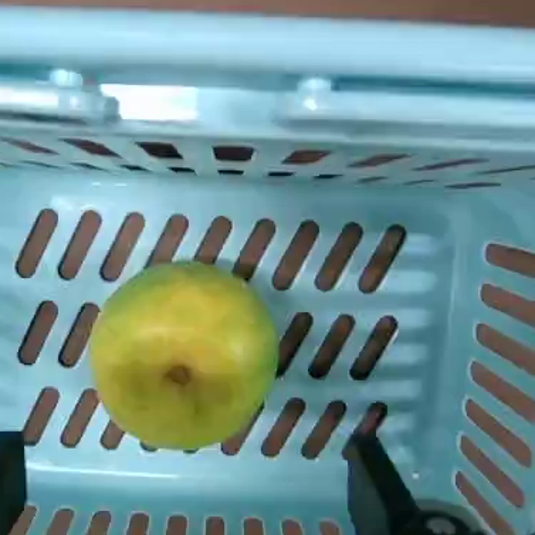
**Question:** Distance from the end of the fingers to the basket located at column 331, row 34, please. Answer in centimeters. Number only.
**Answer:** 11.3

**Question:** How much more forward travel do the fingers need to be level with the green apple (centimeters)? Number only.
**Answer:** 6.3

**Question:** Report the horizontal and vertical correction that brings the gripper in line with the green apple. Answer in centimeters. Number only. Use signs: + is right and down.
**Answer:** [-0.6, -0.7]

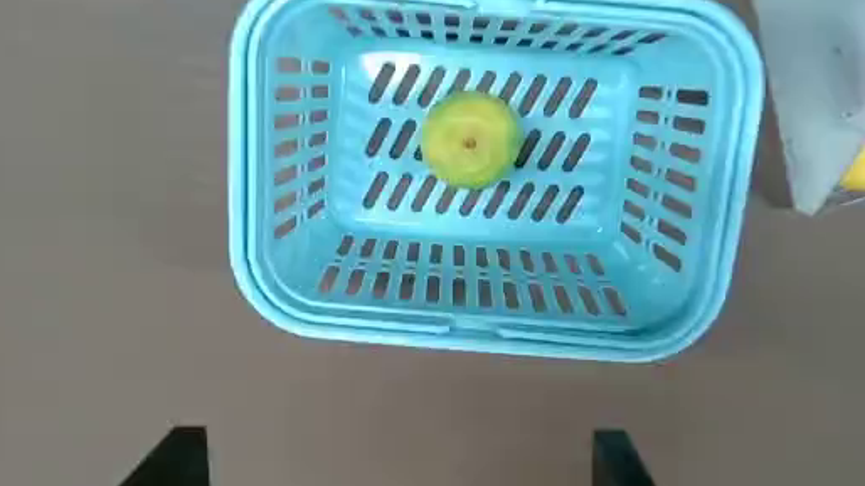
**Question:** Distance from the end of the fingers to the basket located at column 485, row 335, please. Answer in centimeters. Number only.
**Answer:** 28.0

